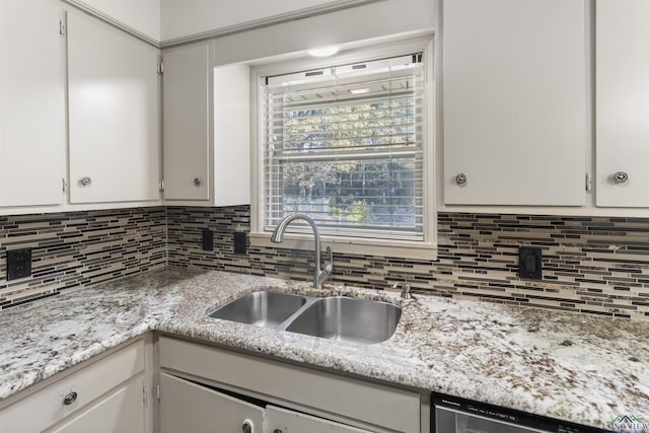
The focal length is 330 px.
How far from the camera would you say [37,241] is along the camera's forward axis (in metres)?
1.42

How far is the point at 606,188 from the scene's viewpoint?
1.01m

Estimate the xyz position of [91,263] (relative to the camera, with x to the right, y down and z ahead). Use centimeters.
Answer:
(-115, 23, 164)

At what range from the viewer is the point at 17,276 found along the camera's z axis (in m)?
1.36

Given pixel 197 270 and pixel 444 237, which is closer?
pixel 444 237

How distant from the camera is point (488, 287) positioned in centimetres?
139

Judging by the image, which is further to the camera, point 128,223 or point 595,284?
point 128,223

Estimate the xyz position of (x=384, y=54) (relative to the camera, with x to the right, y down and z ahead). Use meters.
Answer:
(0.28, -0.75, 1.54)

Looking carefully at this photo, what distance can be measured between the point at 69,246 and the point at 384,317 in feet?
4.85

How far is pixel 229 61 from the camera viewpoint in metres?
1.57

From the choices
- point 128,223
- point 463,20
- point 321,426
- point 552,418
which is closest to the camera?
point 552,418

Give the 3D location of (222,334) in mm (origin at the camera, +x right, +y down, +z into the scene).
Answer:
(-331, 382, 1081)

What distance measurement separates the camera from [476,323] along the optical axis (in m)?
1.17

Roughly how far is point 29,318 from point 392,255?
4.74ft

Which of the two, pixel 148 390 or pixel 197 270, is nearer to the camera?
pixel 148 390

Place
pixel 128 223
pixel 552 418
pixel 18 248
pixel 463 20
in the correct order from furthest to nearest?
pixel 128 223 → pixel 18 248 → pixel 463 20 → pixel 552 418

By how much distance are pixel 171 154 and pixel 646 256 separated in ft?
6.68

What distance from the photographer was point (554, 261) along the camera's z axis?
1313mm

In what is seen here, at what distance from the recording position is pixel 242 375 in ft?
3.54

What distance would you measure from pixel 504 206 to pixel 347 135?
83 cm

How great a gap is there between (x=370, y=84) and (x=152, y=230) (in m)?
1.49

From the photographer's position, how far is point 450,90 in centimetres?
117

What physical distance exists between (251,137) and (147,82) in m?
0.55
